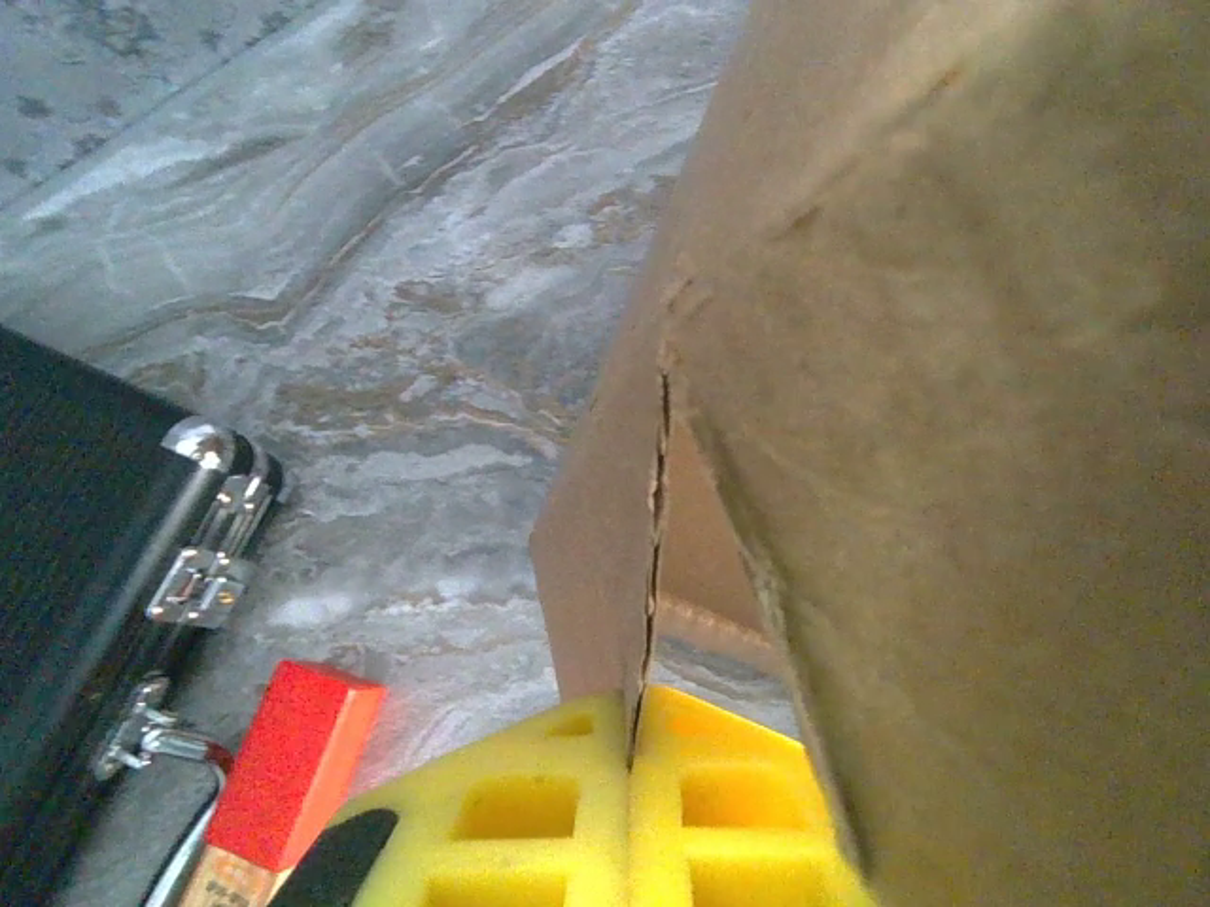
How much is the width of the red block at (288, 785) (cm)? 3.9 cm
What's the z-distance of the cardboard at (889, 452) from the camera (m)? 0.052 m
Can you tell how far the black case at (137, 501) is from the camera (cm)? 23.3 cm
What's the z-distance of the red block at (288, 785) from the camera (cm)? 23.7 cm
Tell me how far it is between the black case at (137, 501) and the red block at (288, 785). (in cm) 10.3 cm
